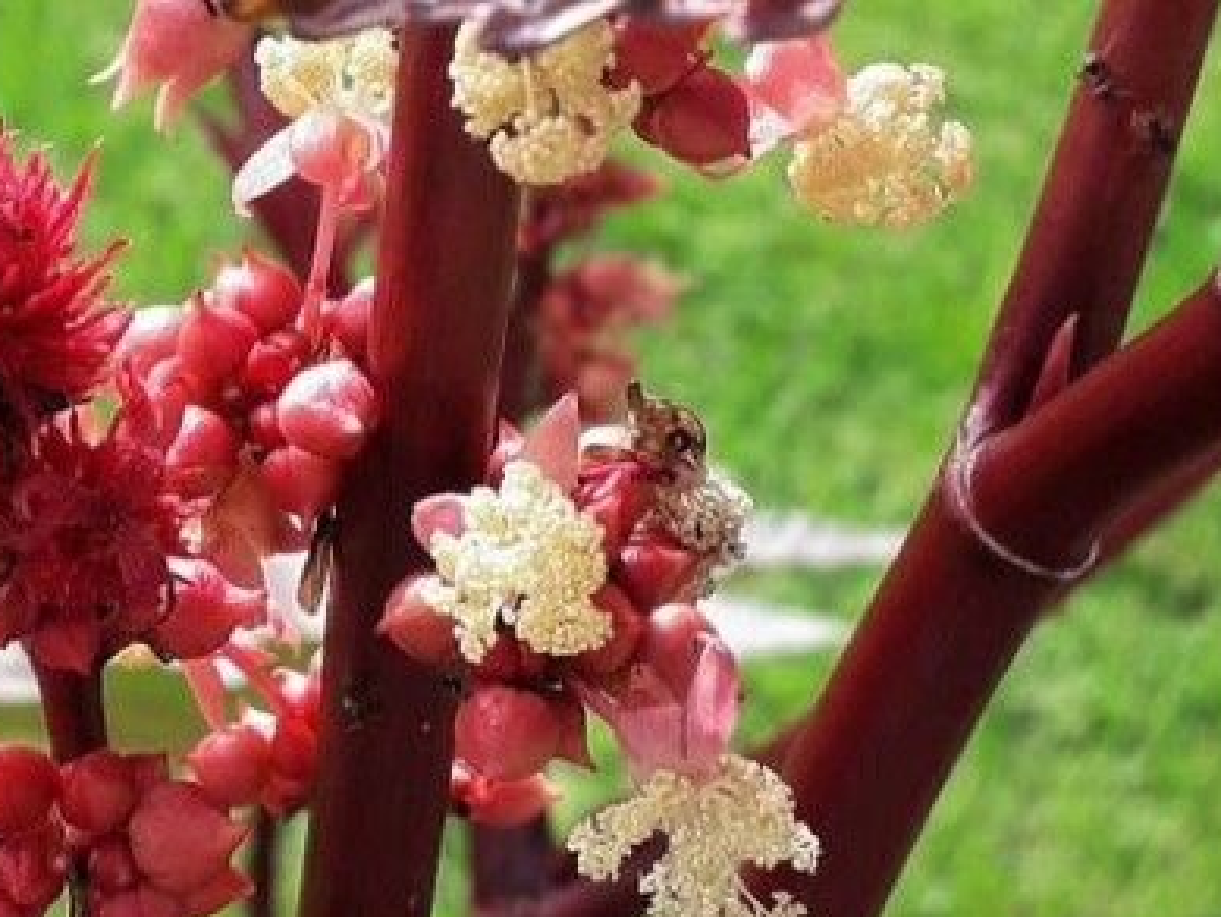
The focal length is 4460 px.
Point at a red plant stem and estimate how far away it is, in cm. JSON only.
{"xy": [371, 670], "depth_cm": 34.3}
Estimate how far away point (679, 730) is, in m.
0.325
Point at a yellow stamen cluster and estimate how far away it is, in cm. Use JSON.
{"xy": [707, 855], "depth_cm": 33.2}
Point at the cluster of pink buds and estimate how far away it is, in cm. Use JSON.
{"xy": [48, 849], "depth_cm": 32.8}
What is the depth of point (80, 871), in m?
0.329
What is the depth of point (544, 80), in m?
0.297
